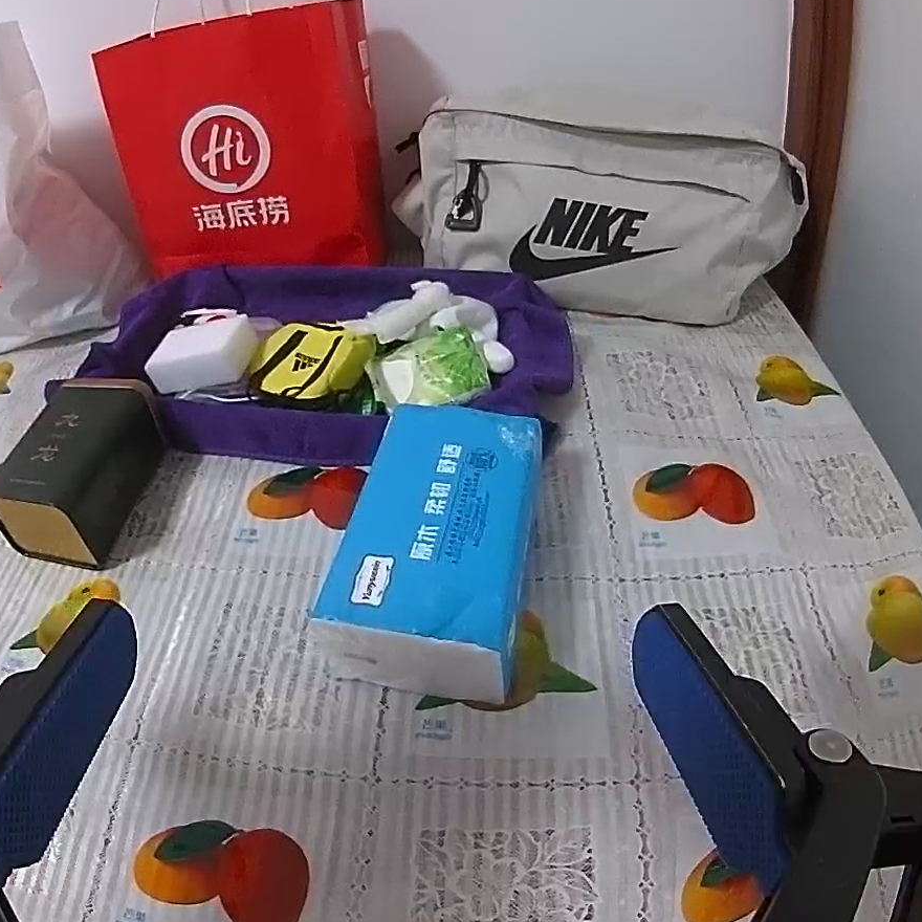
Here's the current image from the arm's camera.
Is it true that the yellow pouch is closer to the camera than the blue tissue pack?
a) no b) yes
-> a)
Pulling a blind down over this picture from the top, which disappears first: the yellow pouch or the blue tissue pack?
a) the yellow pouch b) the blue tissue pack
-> a)
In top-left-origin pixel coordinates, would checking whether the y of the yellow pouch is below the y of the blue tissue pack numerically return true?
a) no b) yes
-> b)
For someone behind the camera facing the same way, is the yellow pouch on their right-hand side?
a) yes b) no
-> b)
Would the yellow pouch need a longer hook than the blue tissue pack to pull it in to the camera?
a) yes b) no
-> a)
